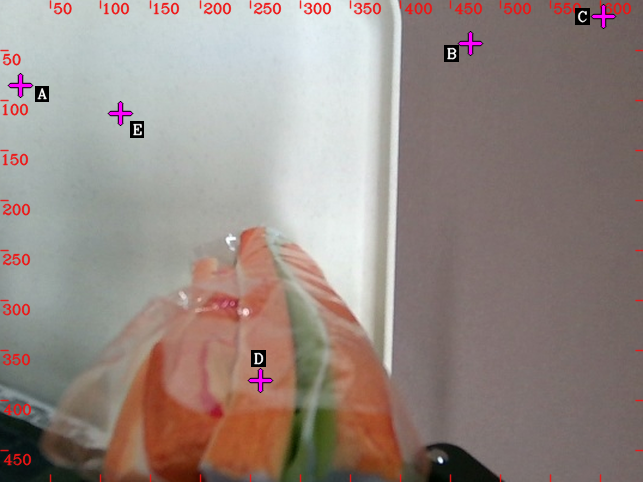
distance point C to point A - 10.1 inches
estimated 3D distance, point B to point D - 7.6 inches
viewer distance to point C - 8.9 inches
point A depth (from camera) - 6.7 inches
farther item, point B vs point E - Point B
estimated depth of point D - 2.9 inches
